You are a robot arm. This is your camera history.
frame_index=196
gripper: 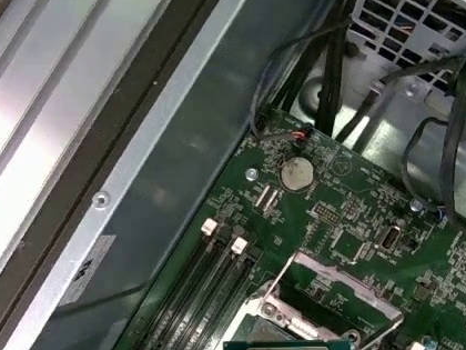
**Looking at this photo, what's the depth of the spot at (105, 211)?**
12.5 cm

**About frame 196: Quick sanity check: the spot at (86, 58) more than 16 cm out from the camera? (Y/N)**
Y

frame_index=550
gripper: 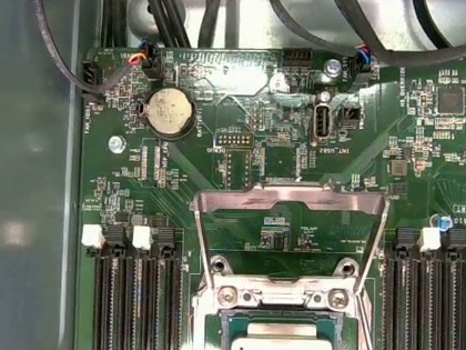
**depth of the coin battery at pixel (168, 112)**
19.3 cm

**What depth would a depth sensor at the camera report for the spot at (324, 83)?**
19.5 cm

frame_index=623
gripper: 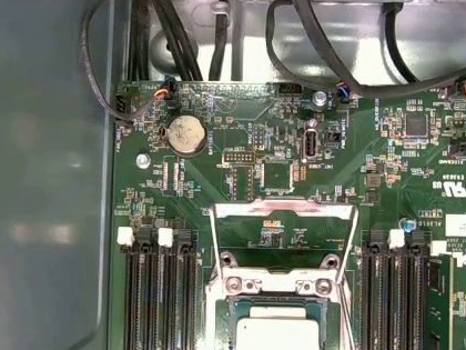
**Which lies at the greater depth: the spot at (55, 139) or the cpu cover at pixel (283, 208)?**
the cpu cover at pixel (283, 208)

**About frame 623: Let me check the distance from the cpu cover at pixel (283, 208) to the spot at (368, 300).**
6.6 cm

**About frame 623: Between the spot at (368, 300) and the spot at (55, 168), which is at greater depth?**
the spot at (368, 300)

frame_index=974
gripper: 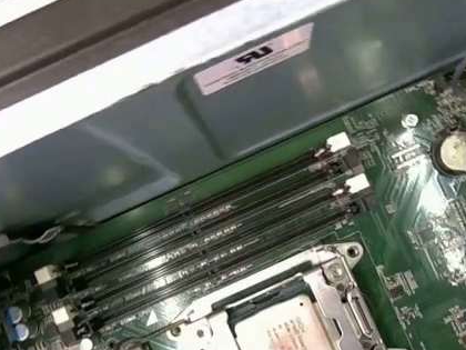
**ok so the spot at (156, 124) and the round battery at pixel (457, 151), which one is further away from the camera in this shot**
the round battery at pixel (457, 151)

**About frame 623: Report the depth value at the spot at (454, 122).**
23.1 cm

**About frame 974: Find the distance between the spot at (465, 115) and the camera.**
21.2 cm

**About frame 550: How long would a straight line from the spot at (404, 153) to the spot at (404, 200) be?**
2.0 cm

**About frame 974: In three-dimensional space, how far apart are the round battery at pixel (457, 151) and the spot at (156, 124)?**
15.1 cm

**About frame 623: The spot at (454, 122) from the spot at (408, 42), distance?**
5.5 cm

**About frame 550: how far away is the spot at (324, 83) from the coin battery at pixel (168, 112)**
7.0 cm

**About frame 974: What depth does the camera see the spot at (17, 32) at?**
7.1 cm

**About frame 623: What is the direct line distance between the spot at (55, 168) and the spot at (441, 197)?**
19.0 cm

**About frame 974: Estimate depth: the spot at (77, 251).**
21.8 cm

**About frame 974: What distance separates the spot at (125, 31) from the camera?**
7.1 cm

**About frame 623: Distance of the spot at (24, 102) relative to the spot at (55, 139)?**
2.5 cm

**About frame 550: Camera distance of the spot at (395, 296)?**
18.0 cm

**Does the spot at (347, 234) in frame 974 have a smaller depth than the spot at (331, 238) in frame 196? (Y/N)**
Y

